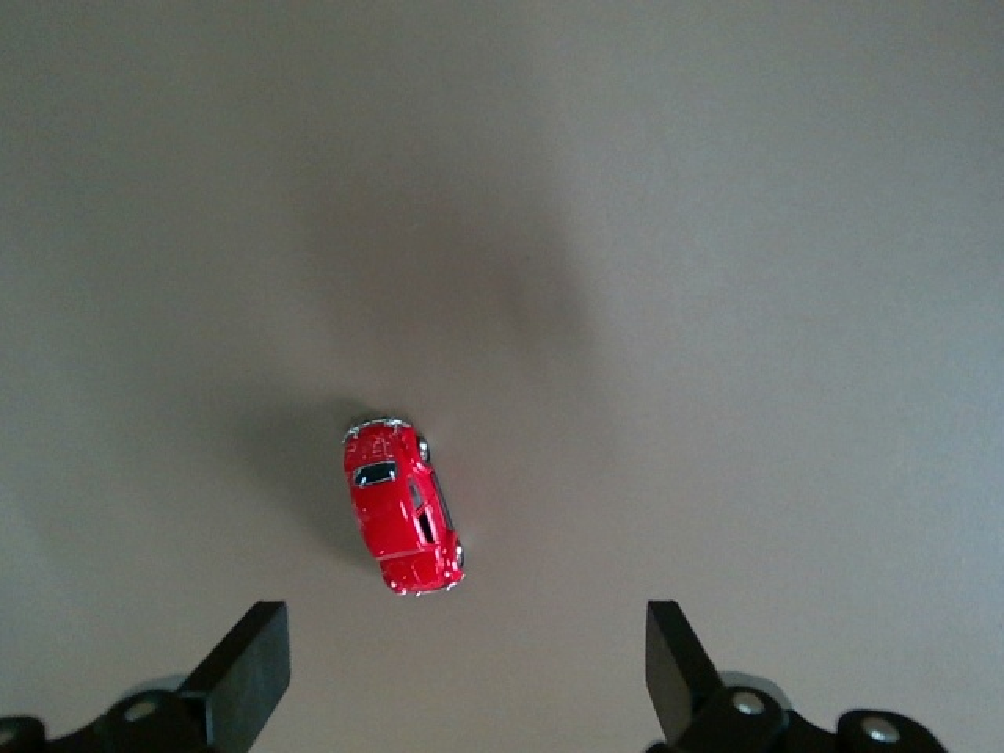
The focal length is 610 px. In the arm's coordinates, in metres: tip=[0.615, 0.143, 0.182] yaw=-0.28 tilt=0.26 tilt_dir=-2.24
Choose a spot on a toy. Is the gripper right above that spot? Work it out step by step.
Toy: pixel (400, 505)
Spot straight below the gripper: (520, 387)
Offset right in the picture ≈ -0.061 m
Offset up in the picture ≈ -0.054 m
Picture right, in the arm's axes = (cos(yaw), sin(yaw)) = (cos(-0.28), sin(-0.28)) = (0.961, -0.276)
Picture up, in the arm's axes = (-sin(yaw), cos(yaw)) = (0.276, 0.961)
Move = offset right * picture right + offset up * picture up = -0.061 * (0.961, -0.276) + (-0.054) * (0.276, 0.961) = (-0.074, -0.035) m
Target = tip + move = (0.615, 0.143) + (-0.074, -0.035) = (0.541, 0.108) m
Distance to move = sqrt((-0.074)^2 + (-0.035)^2) = 0.082 m
Lined up (within 0.02 m)? 0.082 >= 0.02, so no
